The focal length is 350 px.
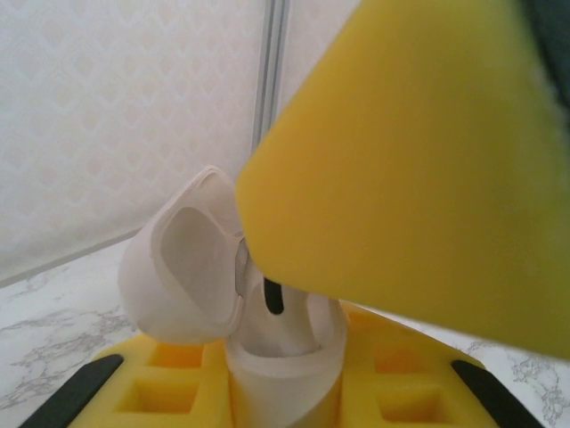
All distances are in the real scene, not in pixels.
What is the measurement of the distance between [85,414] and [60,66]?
1.637ft

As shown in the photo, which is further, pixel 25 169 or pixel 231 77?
pixel 231 77

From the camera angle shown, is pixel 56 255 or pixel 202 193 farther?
pixel 56 255

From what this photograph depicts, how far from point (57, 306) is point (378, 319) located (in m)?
0.47

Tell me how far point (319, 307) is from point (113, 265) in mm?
520

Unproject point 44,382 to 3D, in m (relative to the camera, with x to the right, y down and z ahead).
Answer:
(-0.238, 0.168, 0.346)

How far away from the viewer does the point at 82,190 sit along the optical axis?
20.50 inches

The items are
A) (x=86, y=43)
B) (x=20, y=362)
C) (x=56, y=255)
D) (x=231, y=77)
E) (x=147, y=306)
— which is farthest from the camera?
(x=231, y=77)

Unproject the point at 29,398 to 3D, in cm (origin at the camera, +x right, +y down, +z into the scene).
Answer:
(-24.1, 17.6, 33.1)

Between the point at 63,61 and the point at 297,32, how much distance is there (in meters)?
0.44

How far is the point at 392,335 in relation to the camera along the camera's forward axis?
0.07 metres

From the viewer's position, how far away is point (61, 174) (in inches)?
19.13

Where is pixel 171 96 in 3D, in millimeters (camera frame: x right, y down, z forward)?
(-186, -196, 583)

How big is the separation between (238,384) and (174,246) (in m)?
0.03

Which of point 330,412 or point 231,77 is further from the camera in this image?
point 231,77

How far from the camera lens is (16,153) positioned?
43.1 cm

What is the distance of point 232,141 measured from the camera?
2.485 feet

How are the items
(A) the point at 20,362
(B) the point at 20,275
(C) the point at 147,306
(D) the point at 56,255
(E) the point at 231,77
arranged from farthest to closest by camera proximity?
(E) the point at 231,77, (D) the point at 56,255, (B) the point at 20,275, (A) the point at 20,362, (C) the point at 147,306

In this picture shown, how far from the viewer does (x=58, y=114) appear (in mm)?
451

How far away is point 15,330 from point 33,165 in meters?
0.20

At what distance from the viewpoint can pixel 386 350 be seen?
0.07 metres

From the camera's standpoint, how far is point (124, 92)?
1.678ft

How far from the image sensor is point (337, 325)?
6.6 cm
